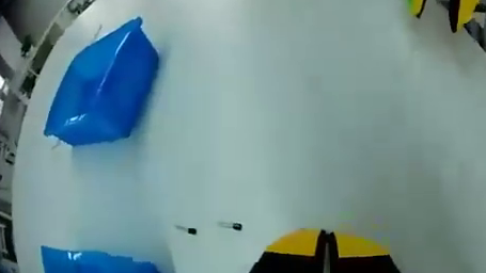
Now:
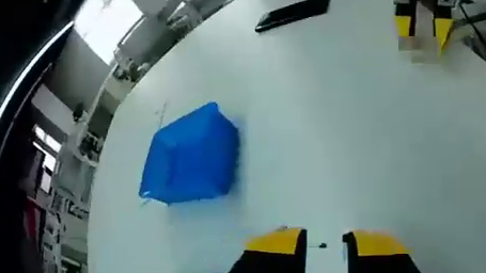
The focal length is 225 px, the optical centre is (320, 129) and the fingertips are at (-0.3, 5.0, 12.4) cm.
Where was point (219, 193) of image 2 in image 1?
[121, 135]
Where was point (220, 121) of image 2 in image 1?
[141, 42]
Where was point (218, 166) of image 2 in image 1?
[126, 101]
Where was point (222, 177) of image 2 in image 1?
[129, 115]
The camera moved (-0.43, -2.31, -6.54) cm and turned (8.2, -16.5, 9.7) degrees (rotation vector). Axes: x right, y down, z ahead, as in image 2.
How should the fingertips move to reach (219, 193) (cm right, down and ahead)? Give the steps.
In image 1: (121, 135)
Lens distortion: too large to triangulate
Depth by eye ≈ 25.7 cm
Right of the camera ≈ -12.8 cm
Down from the camera ≈ 8.1 cm
Offset = (right, down, depth) - fingertips = (-12.8, 8.1, 25.7) - (-0.3, 5.0, 12.4) = (-12.5, 3.1, 13.3) cm
Between the fingers? no
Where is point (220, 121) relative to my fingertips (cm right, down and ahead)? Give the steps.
In image 1: (141, 42)
Lens distortion: too large to triangulate
Depth by eye ≈ 28.1 cm
Right of the camera ≈ -13.4 cm
Down from the camera ≈ -1.2 cm
Offset = (right, down, depth) - fingertips = (-13.4, -1.2, 28.1) - (-0.3, 5.0, 12.4) = (-13.1, -6.2, 15.7) cm
Between the fingers? no
